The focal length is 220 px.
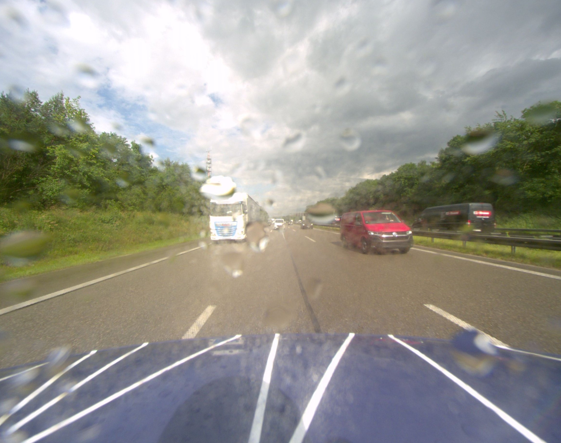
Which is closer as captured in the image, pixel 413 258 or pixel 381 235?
pixel 413 258

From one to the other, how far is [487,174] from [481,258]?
42.7 meters

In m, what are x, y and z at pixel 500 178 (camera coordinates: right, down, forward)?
(37.83, -7.30, 38.37)

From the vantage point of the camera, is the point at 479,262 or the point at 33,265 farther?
the point at 33,265

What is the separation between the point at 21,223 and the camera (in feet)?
38.2

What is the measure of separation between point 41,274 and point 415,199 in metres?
65.3

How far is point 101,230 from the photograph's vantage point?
15.6 meters

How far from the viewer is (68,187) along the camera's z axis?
56.5ft

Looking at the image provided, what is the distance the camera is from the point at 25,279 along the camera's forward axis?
23.8ft

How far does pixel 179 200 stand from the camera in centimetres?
3642

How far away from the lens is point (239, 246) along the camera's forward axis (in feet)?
50.5

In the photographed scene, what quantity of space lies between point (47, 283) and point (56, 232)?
8032 millimetres

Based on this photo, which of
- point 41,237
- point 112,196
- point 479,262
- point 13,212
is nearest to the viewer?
point 479,262

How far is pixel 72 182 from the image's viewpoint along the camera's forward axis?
63.0ft

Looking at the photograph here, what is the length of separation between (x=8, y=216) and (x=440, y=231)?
25030 millimetres

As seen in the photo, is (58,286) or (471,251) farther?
(471,251)

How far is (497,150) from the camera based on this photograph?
32.4 metres

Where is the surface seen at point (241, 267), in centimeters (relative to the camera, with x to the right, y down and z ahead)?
(-143, 170, 798)

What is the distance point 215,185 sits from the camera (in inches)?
2276

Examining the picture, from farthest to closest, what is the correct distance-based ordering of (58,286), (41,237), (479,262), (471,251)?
(41,237)
(471,251)
(479,262)
(58,286)

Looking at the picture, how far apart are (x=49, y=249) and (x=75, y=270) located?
4339mm

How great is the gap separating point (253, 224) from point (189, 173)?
111 ft

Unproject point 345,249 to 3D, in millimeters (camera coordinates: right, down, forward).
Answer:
(3635, 1553, 12437)
